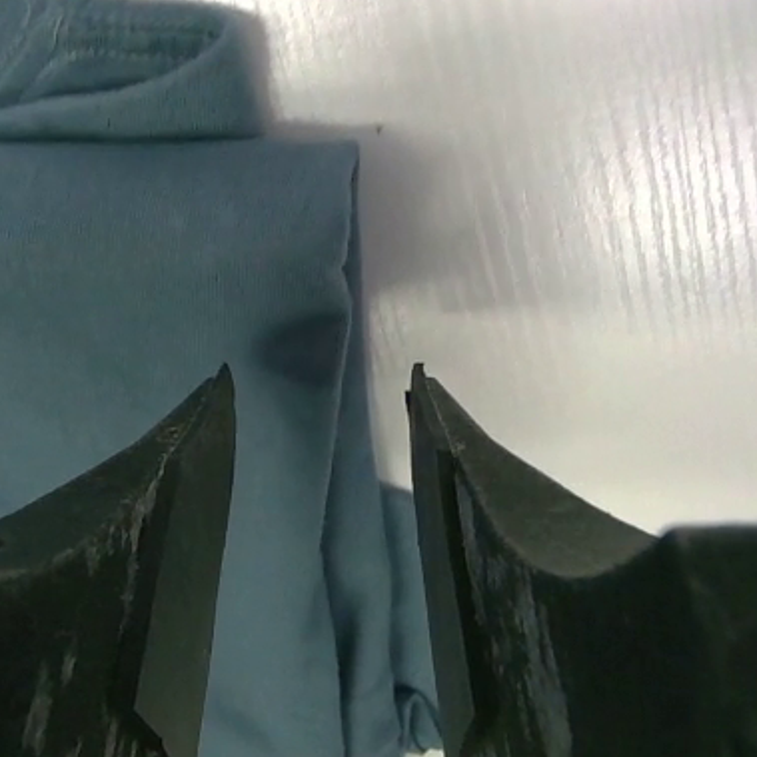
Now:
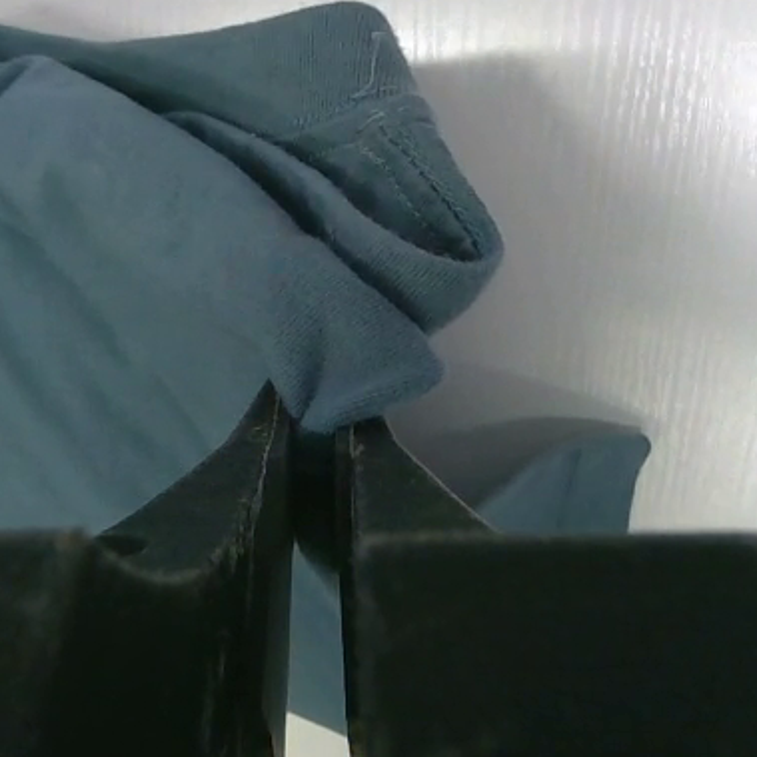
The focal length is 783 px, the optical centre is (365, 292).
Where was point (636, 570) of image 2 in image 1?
on the gripper
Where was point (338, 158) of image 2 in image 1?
moved
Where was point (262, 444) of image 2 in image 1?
on the gripper
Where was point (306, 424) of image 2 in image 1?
on the gripper
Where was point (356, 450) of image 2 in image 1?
on the gripper
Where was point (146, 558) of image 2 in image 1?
on the gripper
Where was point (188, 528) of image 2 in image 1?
on the gripper
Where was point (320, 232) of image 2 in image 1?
moved
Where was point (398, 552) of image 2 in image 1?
on the gripper
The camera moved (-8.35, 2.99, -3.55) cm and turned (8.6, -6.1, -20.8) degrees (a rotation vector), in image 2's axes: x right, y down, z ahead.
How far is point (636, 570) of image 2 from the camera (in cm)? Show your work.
Match in image 1: it moves with the camera, so can't triangulate
Depth by eye: about 3.2 cm
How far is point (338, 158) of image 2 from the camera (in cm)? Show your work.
Match in image 1: it moved, so can't triangulate
Depth by eye: about 15.4 cm
